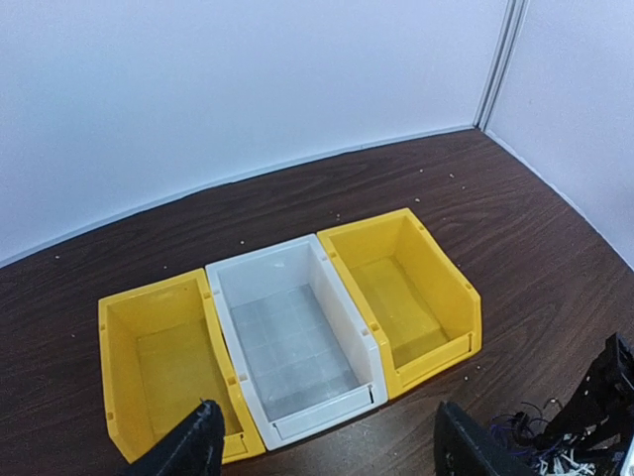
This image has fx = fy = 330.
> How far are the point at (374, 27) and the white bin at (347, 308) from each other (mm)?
458 mm
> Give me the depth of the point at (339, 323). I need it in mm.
333 mm
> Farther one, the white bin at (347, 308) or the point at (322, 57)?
The point at (322, 57)
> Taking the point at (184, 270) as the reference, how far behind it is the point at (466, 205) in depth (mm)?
111 mm
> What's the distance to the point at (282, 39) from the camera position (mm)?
423 mm
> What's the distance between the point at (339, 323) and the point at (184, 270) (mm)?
219 mm
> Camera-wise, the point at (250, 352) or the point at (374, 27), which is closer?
The point at (250, 352)
